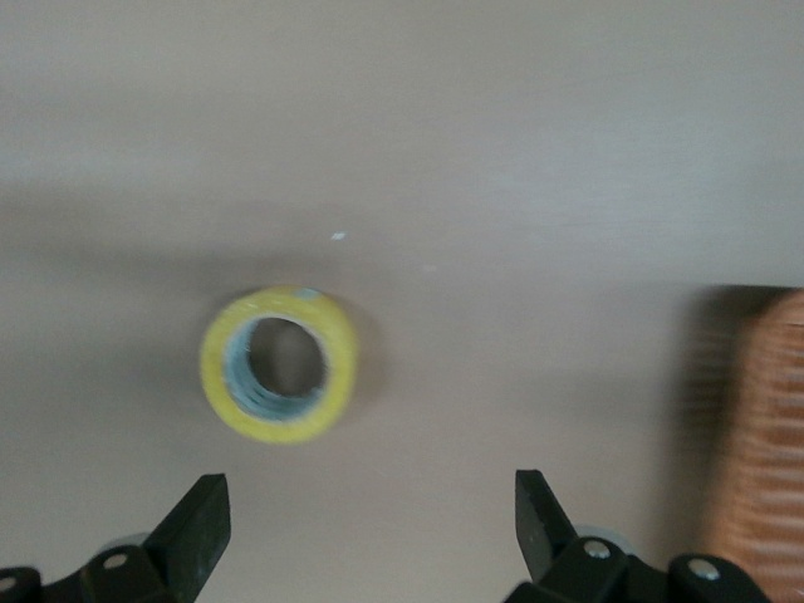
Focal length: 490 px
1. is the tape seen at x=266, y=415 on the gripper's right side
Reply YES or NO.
NO.
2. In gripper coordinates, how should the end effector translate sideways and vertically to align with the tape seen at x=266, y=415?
Shift 0.090 m to the left and 0.046 m down.
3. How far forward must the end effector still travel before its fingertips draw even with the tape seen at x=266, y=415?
0.194 m in the pointing direction.
